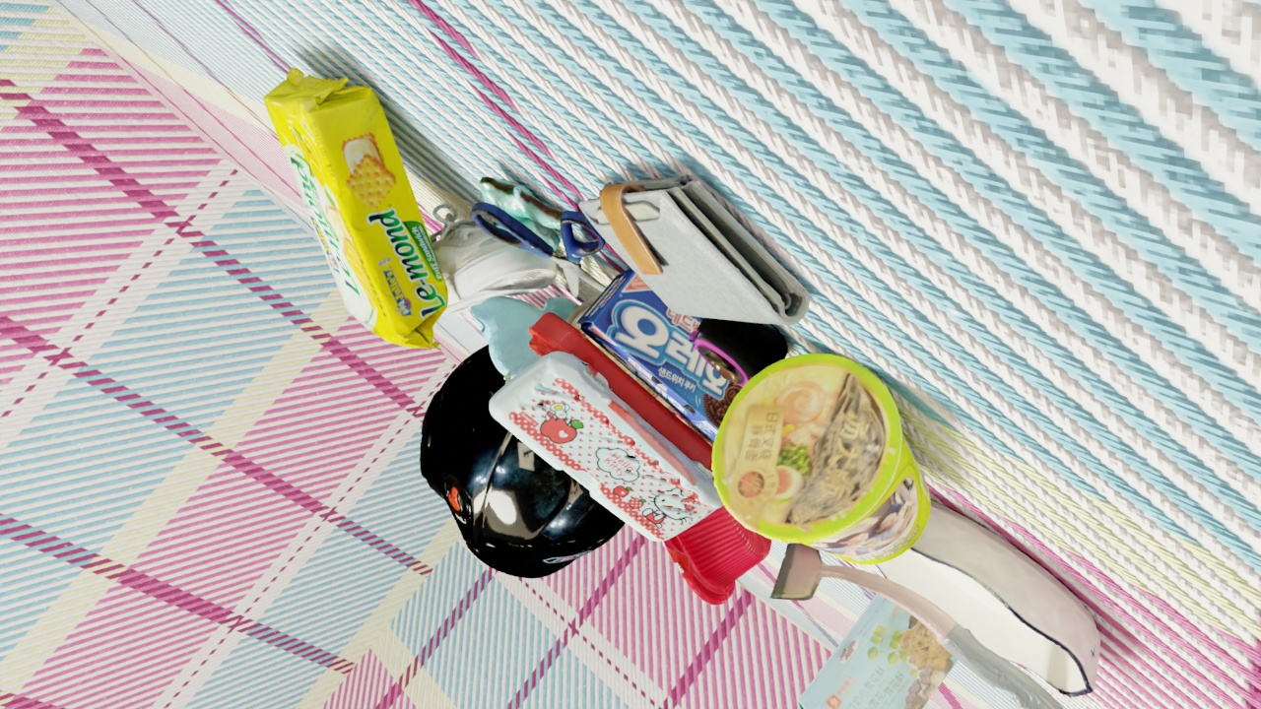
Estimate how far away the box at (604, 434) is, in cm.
69.7
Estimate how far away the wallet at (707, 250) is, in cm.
50.3
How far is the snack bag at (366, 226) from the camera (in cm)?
79.1
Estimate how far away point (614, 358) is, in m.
0.77
